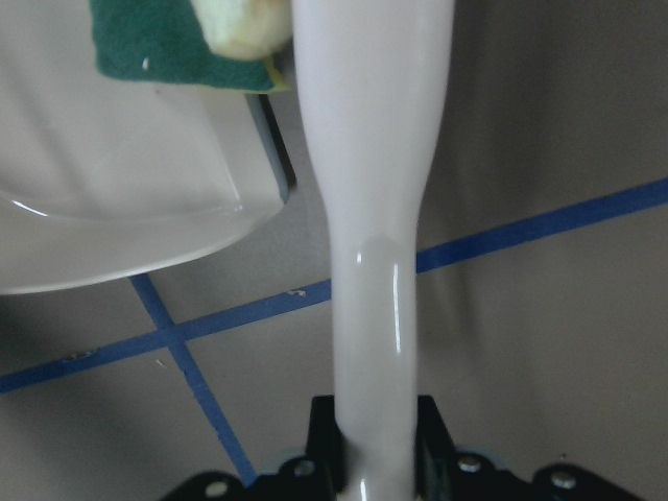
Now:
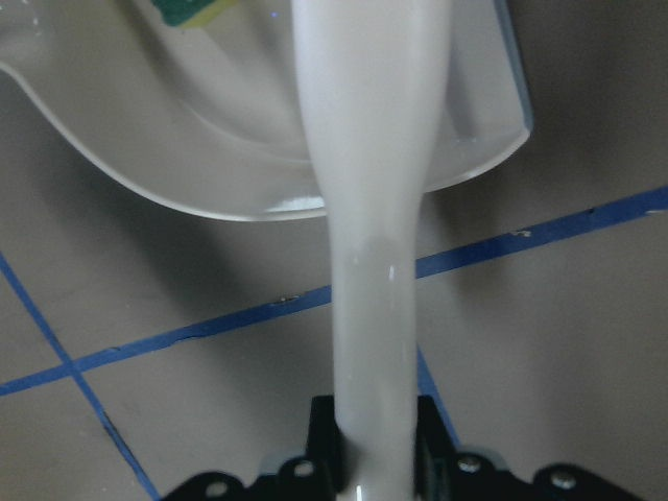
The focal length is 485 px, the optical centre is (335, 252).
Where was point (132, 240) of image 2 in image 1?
out of view
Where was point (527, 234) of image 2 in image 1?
[302, 293]
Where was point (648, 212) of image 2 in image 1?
hidden
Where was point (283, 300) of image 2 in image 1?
[74, 356]
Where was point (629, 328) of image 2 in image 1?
hidden
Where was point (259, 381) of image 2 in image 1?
[61, 437]
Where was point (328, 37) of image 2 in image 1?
moved
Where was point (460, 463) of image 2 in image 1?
on the gripper
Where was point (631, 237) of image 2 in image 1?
hidden
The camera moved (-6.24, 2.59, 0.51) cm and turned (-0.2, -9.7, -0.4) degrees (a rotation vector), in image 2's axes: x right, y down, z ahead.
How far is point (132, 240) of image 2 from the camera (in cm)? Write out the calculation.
Same point in image 1: out of view, so can't triangulate
Estimated depth ≈ 27.9 cm
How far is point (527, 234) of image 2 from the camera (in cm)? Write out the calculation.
Same point in image 1: (302, 293)
Lens distortion: small
Corrected for the turn = (302, 293) rotated by (0.2, 9.7, 0.4) degrees = (384, 291)
Parallax in x = 384 − 527 = -143 px
Pixels from centre = 384 − 335 = 49 px
Depth = (focal length × move right − pixels from centre × move ahead) / parallax = (485 × (-6.24) − 49 × 0.51) / (-143) = (-3026.4 − 24.99) / (-143) = -3051.39 / (-143) = 21.3 cm
